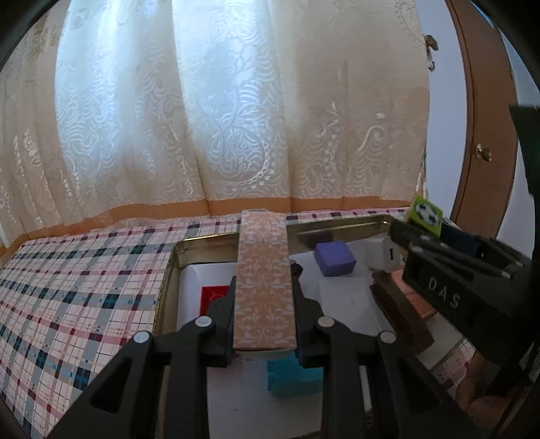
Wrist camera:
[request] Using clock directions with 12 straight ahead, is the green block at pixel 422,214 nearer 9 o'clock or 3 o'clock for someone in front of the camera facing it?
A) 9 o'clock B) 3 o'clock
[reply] A) 9 o'clock
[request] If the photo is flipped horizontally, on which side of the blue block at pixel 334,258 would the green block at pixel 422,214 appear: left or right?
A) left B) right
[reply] A) left
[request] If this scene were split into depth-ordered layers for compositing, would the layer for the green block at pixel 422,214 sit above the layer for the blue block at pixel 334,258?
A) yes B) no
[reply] A) yes
